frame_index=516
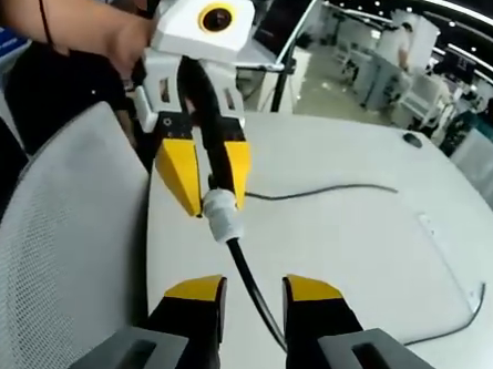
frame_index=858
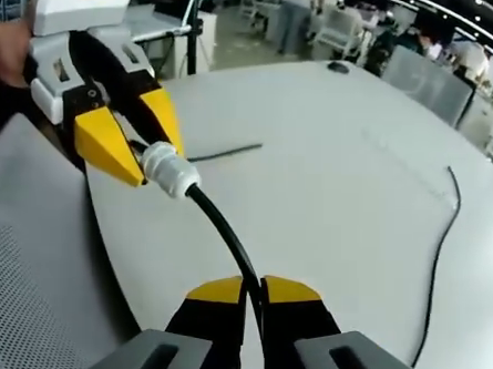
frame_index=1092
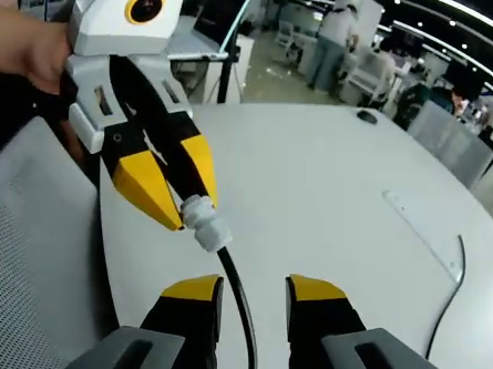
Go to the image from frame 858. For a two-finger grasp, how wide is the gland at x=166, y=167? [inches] 0.7
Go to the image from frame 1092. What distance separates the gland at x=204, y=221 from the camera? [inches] 4.6
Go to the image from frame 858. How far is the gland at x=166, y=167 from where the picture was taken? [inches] 4.3
